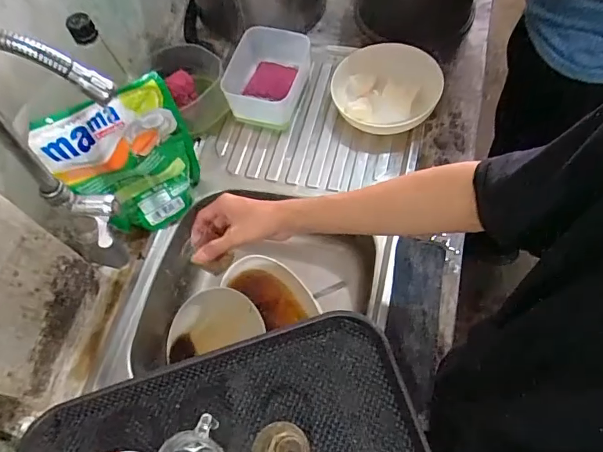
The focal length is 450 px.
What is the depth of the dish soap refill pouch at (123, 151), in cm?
65.0
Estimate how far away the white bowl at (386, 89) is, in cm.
79.1
